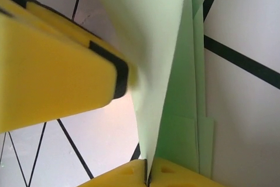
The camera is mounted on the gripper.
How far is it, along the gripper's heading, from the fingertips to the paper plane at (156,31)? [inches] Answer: It's 0.9 inches.
